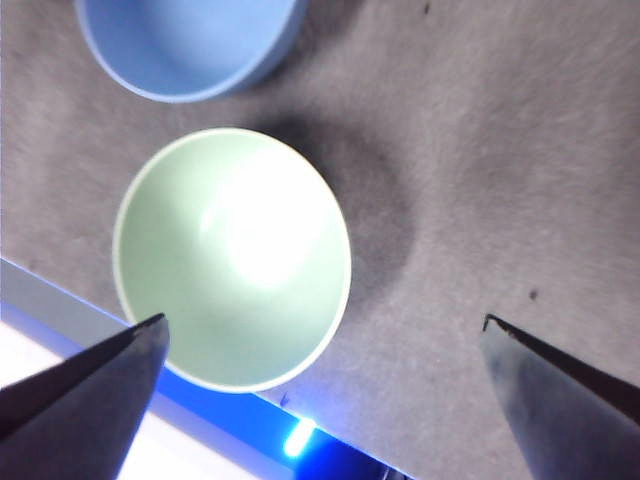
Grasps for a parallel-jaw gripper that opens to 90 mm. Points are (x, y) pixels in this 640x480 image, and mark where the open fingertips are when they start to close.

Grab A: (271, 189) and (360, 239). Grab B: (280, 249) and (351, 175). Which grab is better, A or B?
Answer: B

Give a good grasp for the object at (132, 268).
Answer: [[254, 284], [279, 390]]

